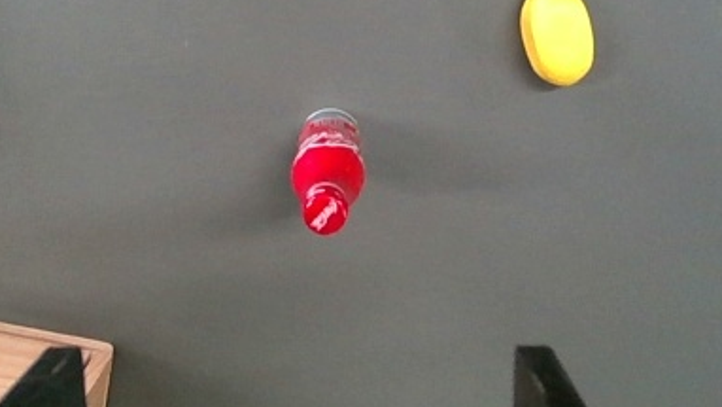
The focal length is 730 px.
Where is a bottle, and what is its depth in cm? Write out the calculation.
Location: (326, 169)
Opposite edges: (292, 172), (363, 172)
Span in pixels = 363 - 292 = 71 px
Physical span: about 4.7 cm
Distance = focal length * physical span / span in pixels = 730 * 4.7 / 71 = 48.3 cm
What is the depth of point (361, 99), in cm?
60.7
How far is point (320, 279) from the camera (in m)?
0.639
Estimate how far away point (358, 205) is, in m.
0.626
